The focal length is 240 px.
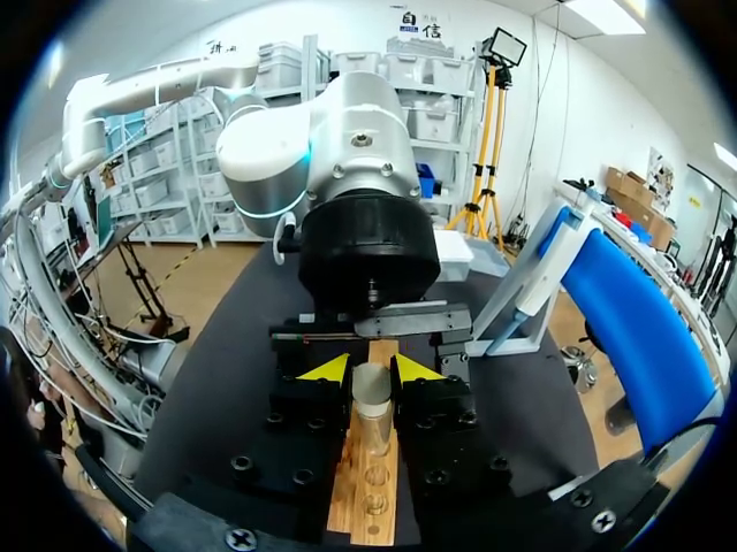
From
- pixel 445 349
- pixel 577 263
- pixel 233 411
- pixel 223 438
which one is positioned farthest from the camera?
pixel 233 411

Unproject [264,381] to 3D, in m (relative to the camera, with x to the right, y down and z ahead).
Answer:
(-0.167, 0.171, 0.316)

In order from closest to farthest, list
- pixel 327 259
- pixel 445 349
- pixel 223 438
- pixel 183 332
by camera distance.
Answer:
pixel 327 259, pixel 445 349, pixel 223 438, pixel 183 332

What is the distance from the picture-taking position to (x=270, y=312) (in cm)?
43.8

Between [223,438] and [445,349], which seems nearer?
[445,349]

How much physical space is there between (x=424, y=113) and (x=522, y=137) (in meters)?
1.24

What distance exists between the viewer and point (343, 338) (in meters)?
0.15

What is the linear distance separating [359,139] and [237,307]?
42.4cm

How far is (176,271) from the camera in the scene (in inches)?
69.72

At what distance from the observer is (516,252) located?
219.0 cm

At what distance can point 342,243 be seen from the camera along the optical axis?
0.09 m

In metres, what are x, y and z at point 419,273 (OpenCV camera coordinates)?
(0.020, 0.002, 0.105)

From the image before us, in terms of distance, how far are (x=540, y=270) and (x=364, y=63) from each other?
170.1 centimetres

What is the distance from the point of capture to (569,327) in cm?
132.7

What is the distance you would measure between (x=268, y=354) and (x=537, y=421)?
17.30 inches

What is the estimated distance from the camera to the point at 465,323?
14.3 centimetres

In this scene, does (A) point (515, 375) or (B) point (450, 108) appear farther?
(B) point (450, 108)

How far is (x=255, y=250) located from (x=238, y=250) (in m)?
0.18

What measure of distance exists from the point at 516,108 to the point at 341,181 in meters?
2.49

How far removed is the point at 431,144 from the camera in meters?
1.47

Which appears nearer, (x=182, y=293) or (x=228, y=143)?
(x=228, y=143)

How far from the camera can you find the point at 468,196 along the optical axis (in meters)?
1.68

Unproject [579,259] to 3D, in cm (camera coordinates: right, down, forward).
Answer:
(20.2, -1.0, 17.5)
